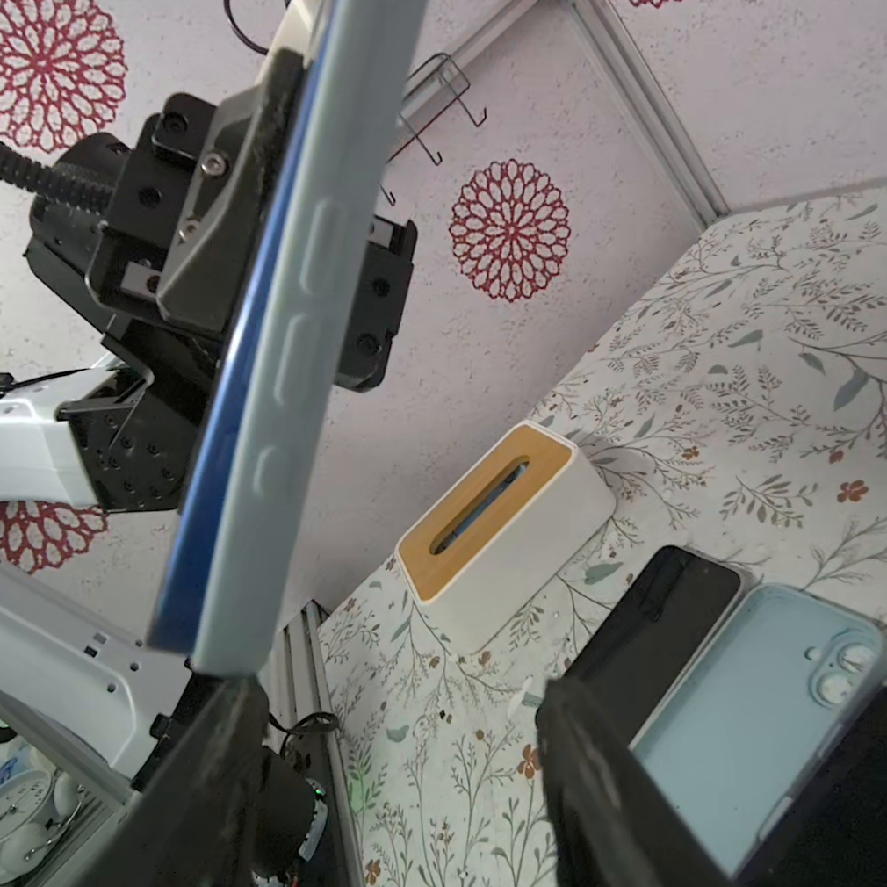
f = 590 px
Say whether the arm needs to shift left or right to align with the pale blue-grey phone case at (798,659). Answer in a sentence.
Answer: Measured against the claw, the pale blue-grey phone case at (798,659) lies right.
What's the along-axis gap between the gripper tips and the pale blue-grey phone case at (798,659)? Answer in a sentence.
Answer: Along the tool axis, the pale blue-grey phone case at (798,659) sits beyond the tool tip by 15.2 cm.
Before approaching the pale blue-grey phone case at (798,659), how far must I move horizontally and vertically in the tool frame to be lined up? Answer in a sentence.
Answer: To line the gripper up with the pale blue-grey phone case at (798,659) in its own frame, it should move 20.4 cm right and 16.9 cm down.
